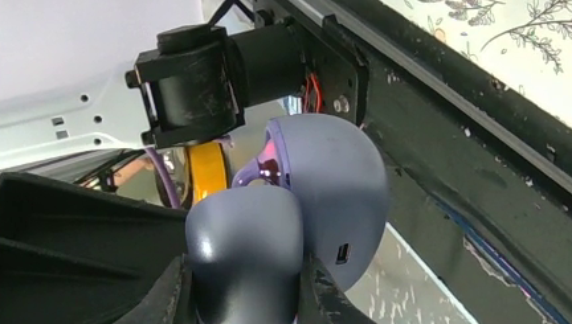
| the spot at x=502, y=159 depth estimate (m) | 0.320 |
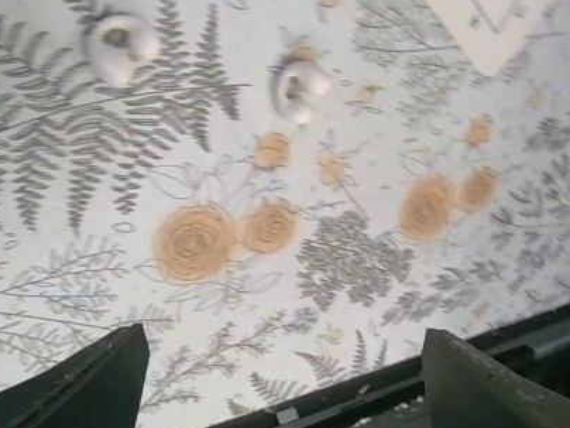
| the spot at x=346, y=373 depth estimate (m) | 0.375 |
